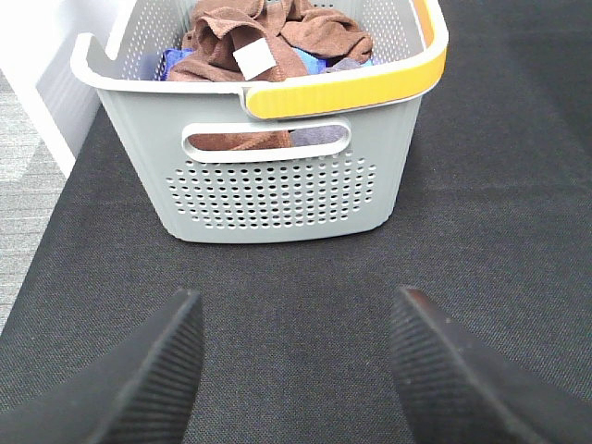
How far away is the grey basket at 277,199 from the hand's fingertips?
approx. 265 millimeters

